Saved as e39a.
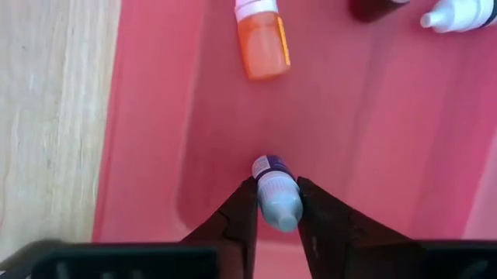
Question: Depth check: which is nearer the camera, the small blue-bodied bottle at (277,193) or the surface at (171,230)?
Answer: The small blue-bodied bottle at (277,193).

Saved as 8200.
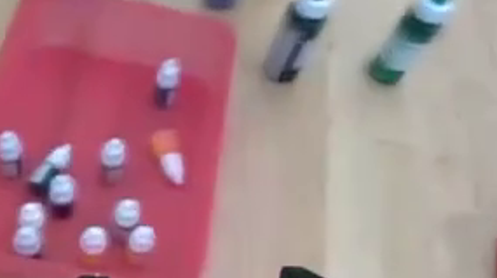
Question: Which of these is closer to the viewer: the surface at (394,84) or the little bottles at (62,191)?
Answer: The little bottles at (62,191).

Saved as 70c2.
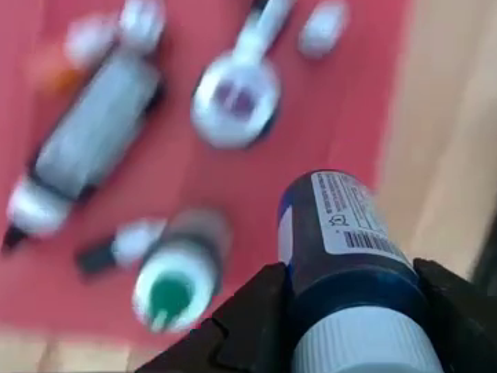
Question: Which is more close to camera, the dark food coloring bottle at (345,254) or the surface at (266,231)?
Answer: The dark food coloring bottle at (345,254).

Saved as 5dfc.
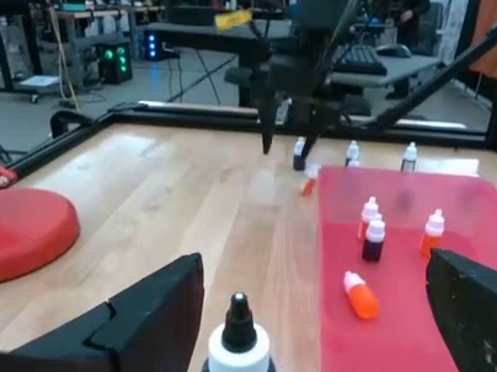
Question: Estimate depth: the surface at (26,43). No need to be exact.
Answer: 390 centimetres.

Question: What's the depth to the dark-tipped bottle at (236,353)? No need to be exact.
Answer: 17 centimetres.

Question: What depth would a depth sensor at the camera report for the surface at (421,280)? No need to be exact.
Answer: 38 centimetres.

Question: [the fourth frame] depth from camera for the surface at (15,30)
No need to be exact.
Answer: 392 centimetres.

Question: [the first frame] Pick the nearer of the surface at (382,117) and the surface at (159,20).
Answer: The surface at (159,20).

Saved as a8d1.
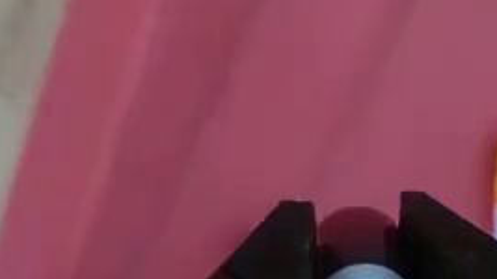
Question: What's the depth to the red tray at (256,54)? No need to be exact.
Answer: 20 centimetres.

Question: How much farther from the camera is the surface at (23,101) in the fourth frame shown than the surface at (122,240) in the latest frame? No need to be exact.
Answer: 372 centimetres.

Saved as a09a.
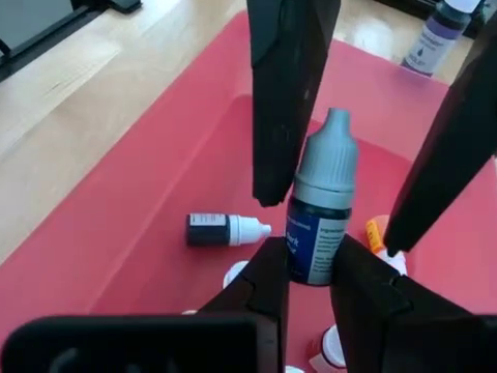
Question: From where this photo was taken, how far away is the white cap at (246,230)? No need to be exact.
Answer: 19 centimetres.

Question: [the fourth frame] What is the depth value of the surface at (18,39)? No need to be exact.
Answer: 397 centimetres.

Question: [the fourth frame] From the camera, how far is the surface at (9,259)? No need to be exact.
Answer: 37 centimetres.

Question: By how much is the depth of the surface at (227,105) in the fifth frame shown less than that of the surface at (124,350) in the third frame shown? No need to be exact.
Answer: 7 centimetres.

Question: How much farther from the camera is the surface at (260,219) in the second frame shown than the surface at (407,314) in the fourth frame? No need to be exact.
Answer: 14 centimetres.

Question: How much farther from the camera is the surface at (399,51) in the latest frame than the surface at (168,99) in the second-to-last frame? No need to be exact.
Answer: 18 centimetres.

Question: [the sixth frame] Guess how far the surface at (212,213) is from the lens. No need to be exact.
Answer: 19 centimetres.

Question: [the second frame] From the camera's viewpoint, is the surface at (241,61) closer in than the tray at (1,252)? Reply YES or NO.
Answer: NO.

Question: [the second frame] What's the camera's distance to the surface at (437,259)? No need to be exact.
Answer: 50 centimetres.

